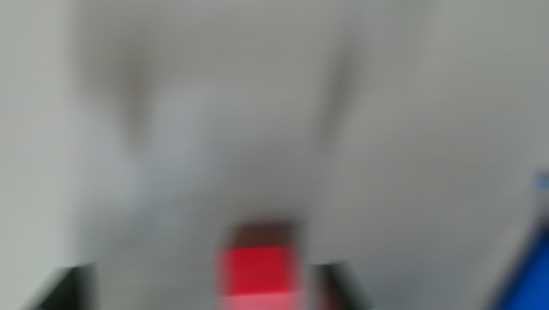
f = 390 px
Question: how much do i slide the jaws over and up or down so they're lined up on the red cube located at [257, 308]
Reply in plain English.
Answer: You'd go 1 inch to the right and 1 inch down.

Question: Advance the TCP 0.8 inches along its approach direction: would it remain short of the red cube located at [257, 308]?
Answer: nope

